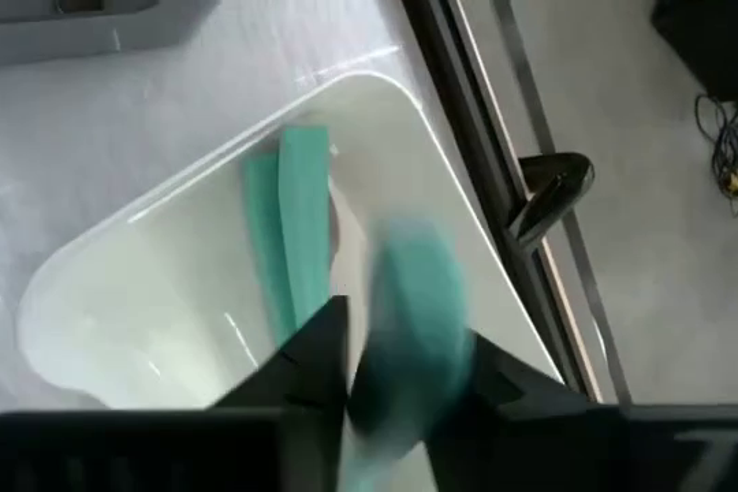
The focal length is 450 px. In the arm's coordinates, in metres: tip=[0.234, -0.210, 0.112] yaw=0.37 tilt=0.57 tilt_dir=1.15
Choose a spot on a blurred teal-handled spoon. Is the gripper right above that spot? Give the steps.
Blurred teal-handled spoon: pixel (417, 335)
Spot straight below the gripper: (272, 291)
Offset right in the image ~ -0.018 m (measured in the arm's xy plane; from this camera angle, the point appears right of the landing spot)
Offset up in the image ~ 0.005 m (measured in the arm's xy plane; from this camera angle, the point appears below the landing spot)
Image right, in the arm's axes = (cos(yaw), sin(yaw)) = (cos(0.37), sin(0.37)) = (0.932, 0.362)
Image up, in the arm's axes = (-sin(yaw), cos(yaw)) = (-0.362, 0.932)
Move = offset right * image right + offset up * image up = -0.018 * (0.932, 0.362) + 0.005 * (-0.362, 0.932) = (-0.019, -0.002) m
New position = tip + move = (0.234, -0.210) + (-0.019, -0.002) = (0.215, -0.212) m
Distance to move = sqrt((-0.019)**2 + (-0.002)**2) = 0.019 m
Lined up (within 0.02 m)? 0.019 < 0.02, so yes
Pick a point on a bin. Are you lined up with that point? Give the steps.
Bin: pixel (155, 293)
Spot straight below the gripper: (272, 291)
Offset right in the image ~ -0.050 m
Offset up in the image ~ 0.001 m
Image right, in the arm's axes = (cos(yaw), sin(yaw)) = (cos(0.37), sin(0.37)) = (0.932, 0.362)
Image up, in the arm's axes = (-sin(yaw), cos(yaw)) = (-0.362, 0.932)
Move = offset right * image right + offset up * image up = -0.050 * (0.932, 0.362) + 0.001 * (-0.362, 0.932) = (-0.047, -0.017) m
New position = tip + move = (0.234, -0.210) + (-0.047, -0.017) = (0.187, -0.227) m
Distance to move = sqrt((-0.047)**2 + (-0.017)**2) = 0.050 m
Lined up (within 0.02 m)? 0.050 >= 0.02, so no
